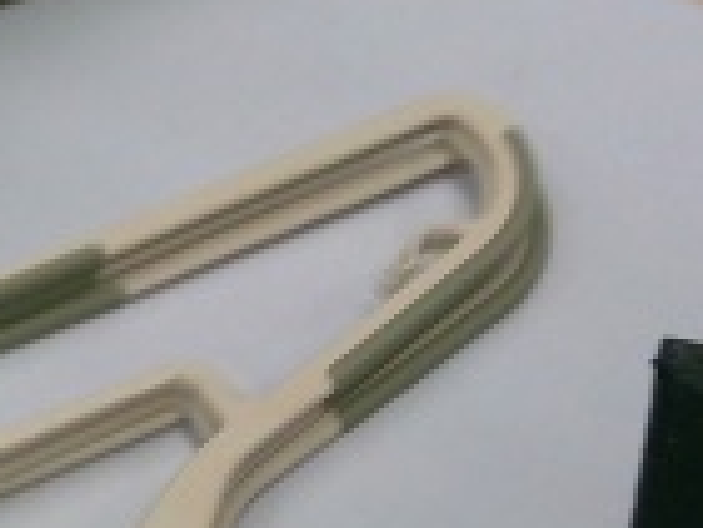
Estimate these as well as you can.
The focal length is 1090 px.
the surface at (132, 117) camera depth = 38.2 centimetres
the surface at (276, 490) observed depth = 25.7 centimetres
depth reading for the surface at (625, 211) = 35.0 centimetres
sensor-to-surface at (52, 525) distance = 24.4 centimetres
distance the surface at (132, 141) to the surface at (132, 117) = 1.7 centimetres
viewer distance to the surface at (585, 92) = 40.4 centimetres
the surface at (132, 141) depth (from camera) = 36.9 centimetres
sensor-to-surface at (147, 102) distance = 39.0 centimetres
